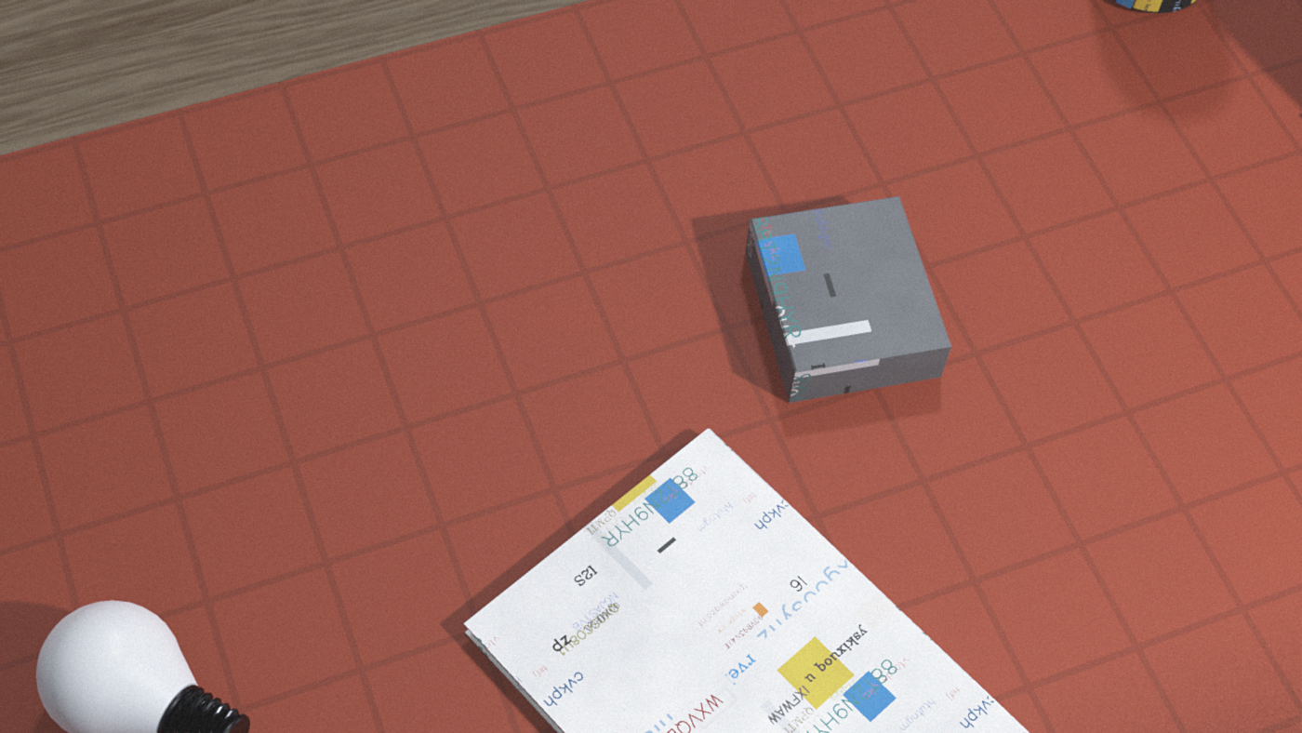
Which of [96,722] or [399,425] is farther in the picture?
[399,425]

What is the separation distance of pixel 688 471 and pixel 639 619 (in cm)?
7.2

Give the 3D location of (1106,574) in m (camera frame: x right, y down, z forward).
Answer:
(0.195, 0.089, 0.808)

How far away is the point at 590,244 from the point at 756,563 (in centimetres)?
18.3

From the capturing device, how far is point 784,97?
3.071 feet

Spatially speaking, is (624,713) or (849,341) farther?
(849,341)

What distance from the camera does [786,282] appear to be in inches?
33.29

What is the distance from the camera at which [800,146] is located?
0.921 metres

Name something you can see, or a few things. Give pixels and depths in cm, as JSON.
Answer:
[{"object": "box", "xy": [845, 299], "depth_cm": 84.2}]

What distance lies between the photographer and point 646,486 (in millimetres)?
810

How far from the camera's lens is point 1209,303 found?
2.894 feet

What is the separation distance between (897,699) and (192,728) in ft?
0.913

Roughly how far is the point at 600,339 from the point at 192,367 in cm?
18.3

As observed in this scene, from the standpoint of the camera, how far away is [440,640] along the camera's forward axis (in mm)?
780

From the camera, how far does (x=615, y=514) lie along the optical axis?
2.632 ft

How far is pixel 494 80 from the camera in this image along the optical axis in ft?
3.066

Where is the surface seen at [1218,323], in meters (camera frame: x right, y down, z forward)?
(0.264, -0.020, 0.877)

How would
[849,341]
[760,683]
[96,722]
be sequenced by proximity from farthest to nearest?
[849,341] → [760,683] → [96,722]
